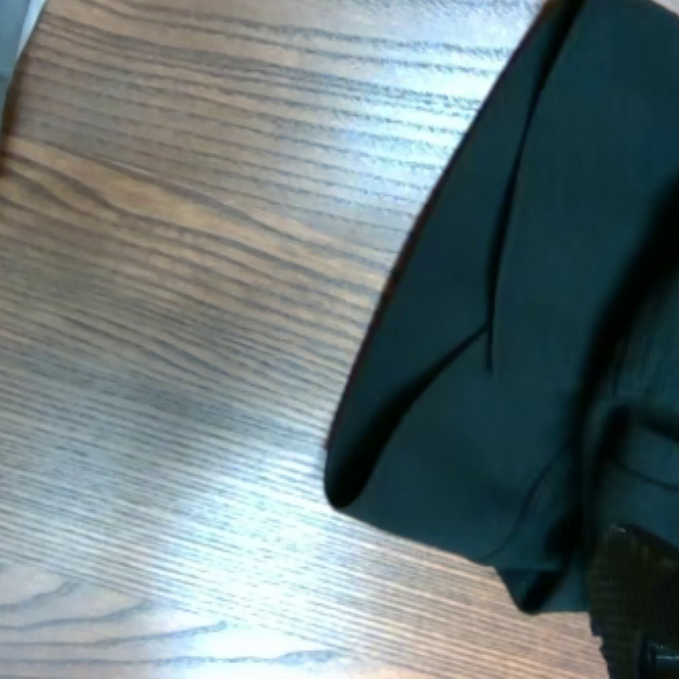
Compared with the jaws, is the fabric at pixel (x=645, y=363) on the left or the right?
right
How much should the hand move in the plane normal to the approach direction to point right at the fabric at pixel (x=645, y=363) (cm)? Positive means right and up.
12.6, -4.5
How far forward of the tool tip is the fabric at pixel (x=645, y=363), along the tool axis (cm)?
12.9
